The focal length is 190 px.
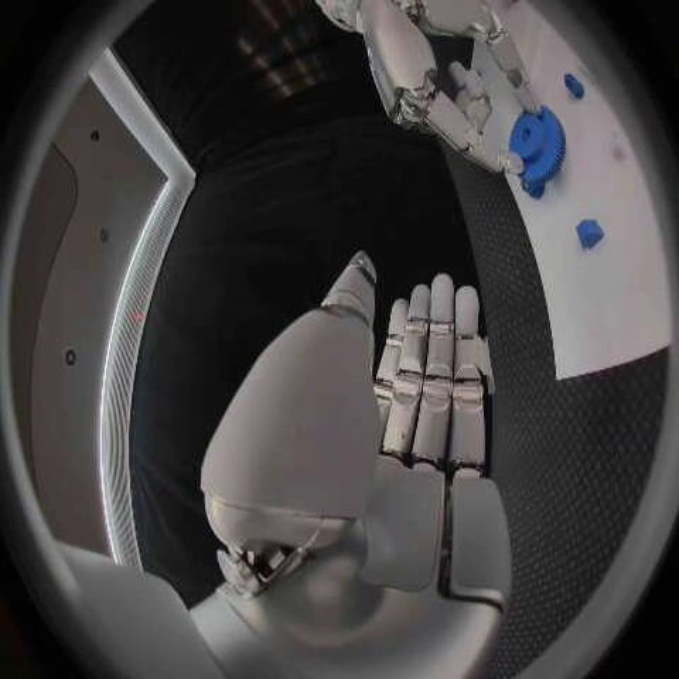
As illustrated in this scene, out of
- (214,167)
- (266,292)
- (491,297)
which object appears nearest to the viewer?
(491,297)

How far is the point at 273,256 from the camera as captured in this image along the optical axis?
909 millimetres

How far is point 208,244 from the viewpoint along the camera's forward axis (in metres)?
1.105

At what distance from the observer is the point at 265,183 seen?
3.390 feet

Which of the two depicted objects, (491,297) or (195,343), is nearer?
(491,297)

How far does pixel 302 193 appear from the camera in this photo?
3.088ft

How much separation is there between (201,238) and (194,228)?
22.6cm

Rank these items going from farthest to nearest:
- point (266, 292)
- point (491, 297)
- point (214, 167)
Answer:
1. point (214, 167)
2. point (266, 292)
3. point (491, 297)

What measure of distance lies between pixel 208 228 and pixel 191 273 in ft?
1.018

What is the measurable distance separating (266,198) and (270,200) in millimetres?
44

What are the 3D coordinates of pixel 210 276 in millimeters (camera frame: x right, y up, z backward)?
(-825, 319, -1017)

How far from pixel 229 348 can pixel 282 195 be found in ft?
2.471

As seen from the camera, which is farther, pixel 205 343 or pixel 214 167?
pixel 214 167

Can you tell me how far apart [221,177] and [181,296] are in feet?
3.119

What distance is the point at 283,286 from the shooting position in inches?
33.72

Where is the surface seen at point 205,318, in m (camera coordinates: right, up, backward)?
(-0.782, 0.098, -0.945)

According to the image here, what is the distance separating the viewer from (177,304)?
105.2cm

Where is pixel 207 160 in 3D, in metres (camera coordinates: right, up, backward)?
(-1.402, 1.496, -1.375)

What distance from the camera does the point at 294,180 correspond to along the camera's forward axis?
0.988m

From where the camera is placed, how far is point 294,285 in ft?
2.757

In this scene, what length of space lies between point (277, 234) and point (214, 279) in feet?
1.532

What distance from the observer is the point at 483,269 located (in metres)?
0.246

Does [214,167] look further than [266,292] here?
Yes
